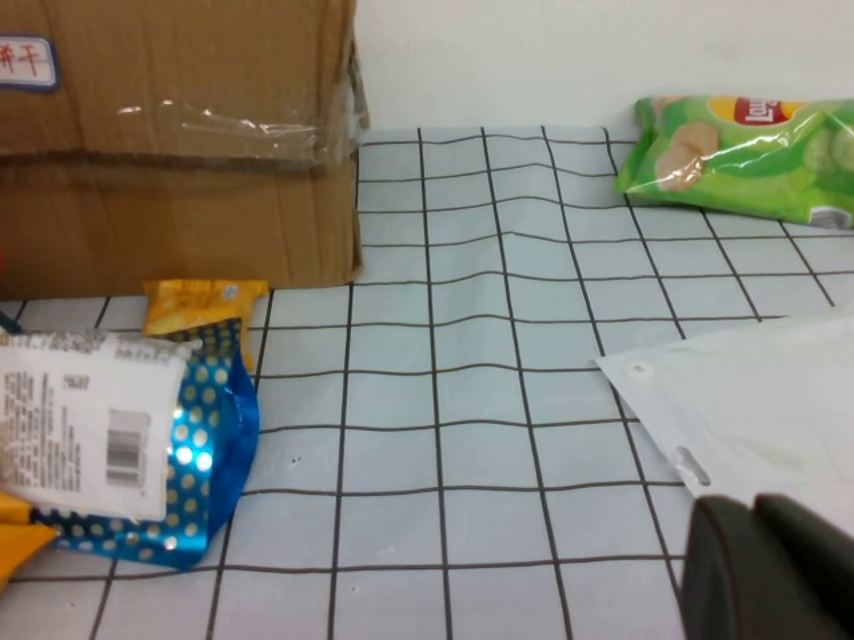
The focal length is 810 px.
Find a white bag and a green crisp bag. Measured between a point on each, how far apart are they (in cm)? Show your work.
White bag: pixel (761, 402), depth ≈ 44.4 cm
Green crisp bag: pixel (747, 152), depth ≈ 54.5 cm
Offset across the image ≈ 16.2 cm
Depth offset = 54.5 - 44.4 = 10.1 cm
Straight-line distance = sqrt(offset across the image^2 + depth offset^2) = sqrt(16.2^2 + 10.1^2) = 19.1 cm
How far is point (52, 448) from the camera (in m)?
0.349
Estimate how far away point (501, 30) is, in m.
0.581
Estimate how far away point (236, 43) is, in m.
0.371
